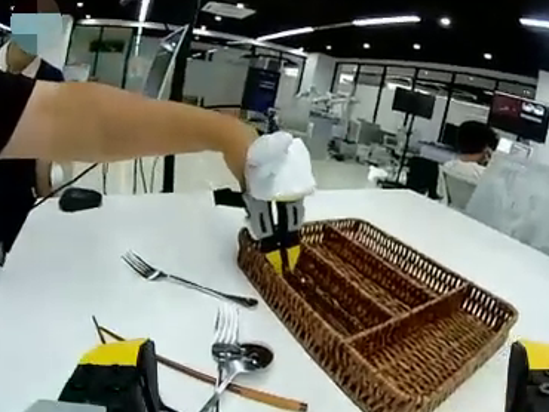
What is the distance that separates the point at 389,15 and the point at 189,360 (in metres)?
5.252

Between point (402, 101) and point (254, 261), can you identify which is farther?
point (402, 101)

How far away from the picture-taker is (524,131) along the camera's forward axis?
209.6cm

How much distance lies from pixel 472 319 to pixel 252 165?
1.193 feet

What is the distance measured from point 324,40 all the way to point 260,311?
598.9 centimetres

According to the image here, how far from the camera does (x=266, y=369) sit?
0.929ft

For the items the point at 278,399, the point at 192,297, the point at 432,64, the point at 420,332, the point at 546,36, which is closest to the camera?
the point at 278,399

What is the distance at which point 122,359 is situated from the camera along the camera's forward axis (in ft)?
0.296

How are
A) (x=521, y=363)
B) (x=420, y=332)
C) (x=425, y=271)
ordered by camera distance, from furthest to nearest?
(x=425, y=271) → (x=420, y=332) → (x=521, y=363)

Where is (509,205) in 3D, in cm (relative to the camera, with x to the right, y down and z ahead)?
(76.1, -0.2, 81.8)

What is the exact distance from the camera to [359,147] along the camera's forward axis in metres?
5.278

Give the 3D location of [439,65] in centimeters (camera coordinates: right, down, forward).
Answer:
(300.1, -267.7, 487.1)

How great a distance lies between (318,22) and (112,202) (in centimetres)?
555.2

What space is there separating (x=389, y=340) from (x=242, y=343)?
162 mm

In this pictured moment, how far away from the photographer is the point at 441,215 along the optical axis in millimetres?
867

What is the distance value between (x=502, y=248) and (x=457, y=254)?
20.3 cm

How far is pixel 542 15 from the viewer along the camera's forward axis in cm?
210.8

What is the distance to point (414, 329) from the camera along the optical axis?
1.096ft

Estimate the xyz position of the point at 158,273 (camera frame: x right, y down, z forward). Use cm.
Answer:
(-16.3, 9.1, 40.5)

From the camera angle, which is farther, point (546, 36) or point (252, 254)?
point (546, 36)

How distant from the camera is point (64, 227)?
18.71 inches

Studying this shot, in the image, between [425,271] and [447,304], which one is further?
[425,271]

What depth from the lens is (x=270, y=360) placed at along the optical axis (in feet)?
0.937
